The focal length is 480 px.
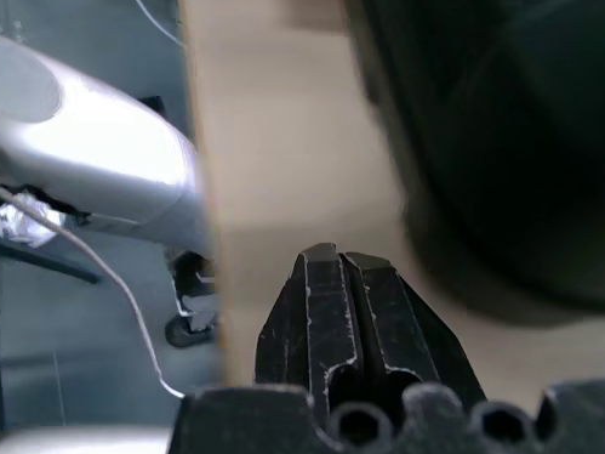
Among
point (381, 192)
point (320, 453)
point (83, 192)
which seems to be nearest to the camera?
point (320, 453)

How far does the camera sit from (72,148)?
31.6cm

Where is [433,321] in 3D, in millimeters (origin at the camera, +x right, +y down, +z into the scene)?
(20, 14, 73)

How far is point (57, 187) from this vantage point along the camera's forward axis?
321 mm

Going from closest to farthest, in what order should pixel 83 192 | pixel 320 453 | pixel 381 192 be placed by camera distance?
pixel 320 453, pixel 381 192, pixel 83 192

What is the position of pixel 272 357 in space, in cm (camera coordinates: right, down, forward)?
(-0.4, 1.9, 6.8)

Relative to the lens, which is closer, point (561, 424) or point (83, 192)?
point (561, 424)

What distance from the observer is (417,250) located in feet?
0.39

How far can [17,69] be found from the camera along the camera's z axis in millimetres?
303

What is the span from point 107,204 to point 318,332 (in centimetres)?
31.8

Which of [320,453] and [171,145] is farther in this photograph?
[171,145]

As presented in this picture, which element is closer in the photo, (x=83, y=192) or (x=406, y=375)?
(x=406, y=375)

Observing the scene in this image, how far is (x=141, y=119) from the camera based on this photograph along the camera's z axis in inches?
14.23

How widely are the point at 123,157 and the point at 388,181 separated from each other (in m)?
0.26

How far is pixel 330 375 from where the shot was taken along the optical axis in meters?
0.06

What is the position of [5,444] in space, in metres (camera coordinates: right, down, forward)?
(-0.136, 0.100, 0.215)

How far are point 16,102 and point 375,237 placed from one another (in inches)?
10.62

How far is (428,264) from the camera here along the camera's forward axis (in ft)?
0.38

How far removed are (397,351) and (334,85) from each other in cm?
11.0

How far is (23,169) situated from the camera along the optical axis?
0.30 metres

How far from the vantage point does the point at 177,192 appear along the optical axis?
0.38 m

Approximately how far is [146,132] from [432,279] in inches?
11.80

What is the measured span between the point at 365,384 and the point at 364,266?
2.7 cm
